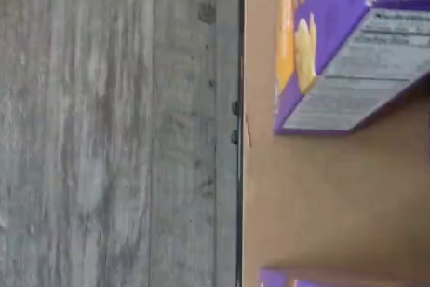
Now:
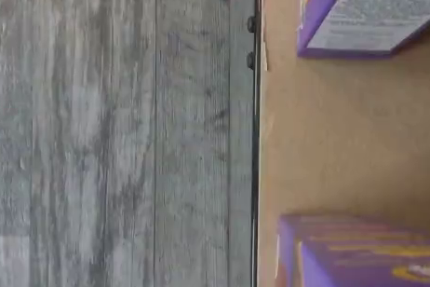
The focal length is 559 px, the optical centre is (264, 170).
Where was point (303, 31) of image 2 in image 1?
[279, 115]
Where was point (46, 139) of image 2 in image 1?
[54, 206]
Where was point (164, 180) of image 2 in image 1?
[158, 241]
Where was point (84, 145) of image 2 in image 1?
[87, 211]
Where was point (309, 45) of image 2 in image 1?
[283, 126]
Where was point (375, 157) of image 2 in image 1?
[340, 218]
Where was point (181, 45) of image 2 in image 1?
[173, 124]
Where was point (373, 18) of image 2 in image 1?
[333, 108]
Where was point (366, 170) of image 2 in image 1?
[333, 229]
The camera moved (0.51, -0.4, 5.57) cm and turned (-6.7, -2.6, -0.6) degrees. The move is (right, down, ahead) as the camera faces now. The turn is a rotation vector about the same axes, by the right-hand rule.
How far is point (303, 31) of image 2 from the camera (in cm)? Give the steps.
Match in image 1: (279, 115)
Lens distortion: small
Without the rotation = (279, 115) rotated by (6.7, 2.6, 0.6) degrees = (306, 48)
Shift in y = 48 - 31 = 17 px
Pixels from centre = 48 - 170 = -122 px
Depth = (focal length * move down - pixels from centre * move ahead) / shift = (559 * (-0.4) - (-122) * 5.57) / 17 = (-223.6 - (-679.54)) / 17 = 455.94 / 17 = 26.8 cm
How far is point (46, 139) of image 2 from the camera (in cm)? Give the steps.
Match in image 1: (54, 206)
Lens distortion: small
Without the rotation = (54, 206) rotated by (6.7, 2.6, 0.6) degrees = (83, 138)
Shift in x = 83 - 46 = 37 px
Pixels from centre = 83 - 264 = -181 px
Depth = (focal length * move right - pixels from centre * move ahead) / shift = (559 * 0.51 - (-181) * 5.57) / 37 = (285.09 - (-1008.17)) / 37 = 1293.26 / 37 = 35.0 cm
